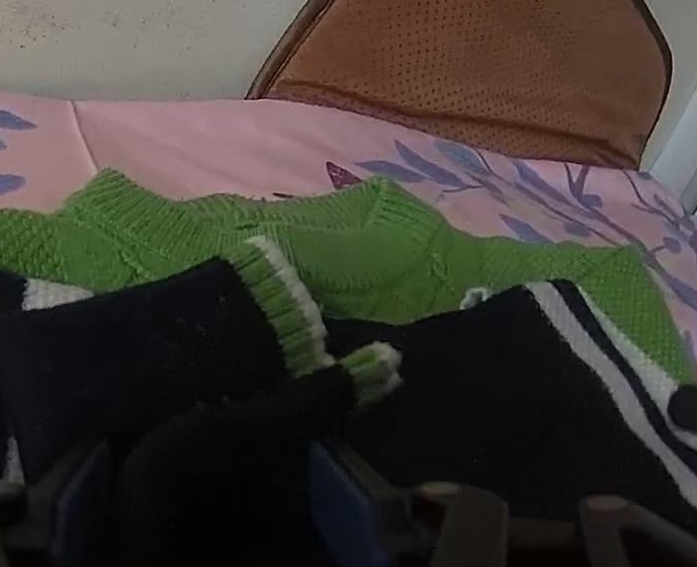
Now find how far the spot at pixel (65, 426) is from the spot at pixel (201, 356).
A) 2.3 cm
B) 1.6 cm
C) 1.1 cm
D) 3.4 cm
D
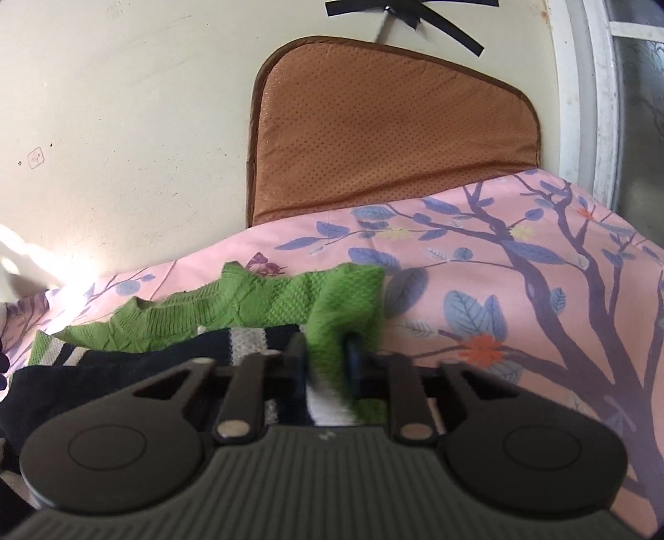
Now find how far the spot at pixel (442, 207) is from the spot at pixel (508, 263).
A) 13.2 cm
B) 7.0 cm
A
